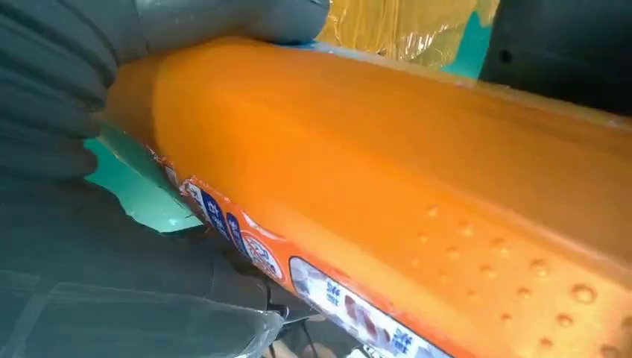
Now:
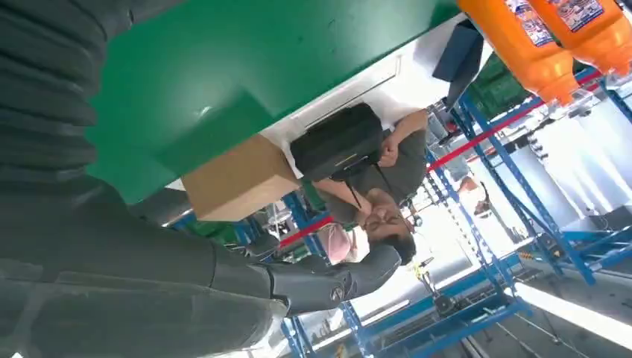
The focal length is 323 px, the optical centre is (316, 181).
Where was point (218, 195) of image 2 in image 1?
out of view
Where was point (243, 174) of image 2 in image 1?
out of view
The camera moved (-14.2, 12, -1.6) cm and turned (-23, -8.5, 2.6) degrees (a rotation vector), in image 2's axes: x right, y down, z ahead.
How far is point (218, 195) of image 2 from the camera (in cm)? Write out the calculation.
In image 1: out of view, so can't triangulate
Estimated depth: about 72.2 cm
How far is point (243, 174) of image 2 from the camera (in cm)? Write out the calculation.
In image 1: out of view, so can't triangulate
Estimated depth: about 72.2 cm
